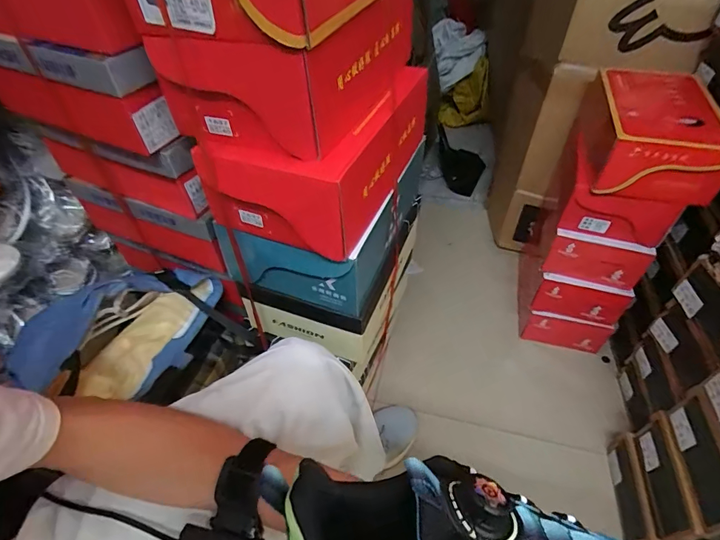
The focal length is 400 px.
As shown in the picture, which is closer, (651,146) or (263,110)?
(263,110)

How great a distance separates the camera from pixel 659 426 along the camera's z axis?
0.738m

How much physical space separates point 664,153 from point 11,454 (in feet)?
2.981

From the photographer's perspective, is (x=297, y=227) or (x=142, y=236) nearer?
(x=297, y=227)

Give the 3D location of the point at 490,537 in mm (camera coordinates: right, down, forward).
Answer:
(65, 133, 200)

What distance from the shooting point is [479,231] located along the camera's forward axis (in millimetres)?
1315

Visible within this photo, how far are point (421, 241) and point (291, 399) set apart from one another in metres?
1.010

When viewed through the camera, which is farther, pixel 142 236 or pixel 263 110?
pixel 142 236

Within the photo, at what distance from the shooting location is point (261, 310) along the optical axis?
2.089 ft

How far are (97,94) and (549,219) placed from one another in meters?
1.089

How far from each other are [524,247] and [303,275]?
0.894 m

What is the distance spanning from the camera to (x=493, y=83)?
1.612 metres

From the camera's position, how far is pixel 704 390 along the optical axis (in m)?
0.627

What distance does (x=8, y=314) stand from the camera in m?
0.677

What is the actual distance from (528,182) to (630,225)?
38.4 cm

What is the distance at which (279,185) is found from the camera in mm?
409

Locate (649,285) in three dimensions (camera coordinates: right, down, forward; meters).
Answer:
(0.646, 0.034, 0.912)

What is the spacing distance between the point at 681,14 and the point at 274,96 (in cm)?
91.2

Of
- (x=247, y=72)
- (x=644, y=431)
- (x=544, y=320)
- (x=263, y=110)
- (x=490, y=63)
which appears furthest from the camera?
(x=490, y=63)

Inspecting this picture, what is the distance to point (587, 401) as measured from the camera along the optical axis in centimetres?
96.3

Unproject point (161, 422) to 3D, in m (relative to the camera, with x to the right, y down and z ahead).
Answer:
(-0.166, 0.127, 0.330)

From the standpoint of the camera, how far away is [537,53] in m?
1.160

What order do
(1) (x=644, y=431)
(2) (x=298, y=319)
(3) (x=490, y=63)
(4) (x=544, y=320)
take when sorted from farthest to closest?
(3) (x=490, y=63) > (4) (x=544, y=320) > (1) (x=644, y=431) > (2) (x=298, y=319)
